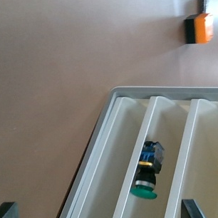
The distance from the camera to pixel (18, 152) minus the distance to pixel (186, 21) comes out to -18.9 in.
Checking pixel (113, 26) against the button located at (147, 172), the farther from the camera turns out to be pixel (113, 26).
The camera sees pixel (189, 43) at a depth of 33.5 in.
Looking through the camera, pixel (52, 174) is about 15.0 in away.
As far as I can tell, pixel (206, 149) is 16.9 in from the camera.
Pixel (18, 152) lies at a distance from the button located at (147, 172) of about 6.9 in.
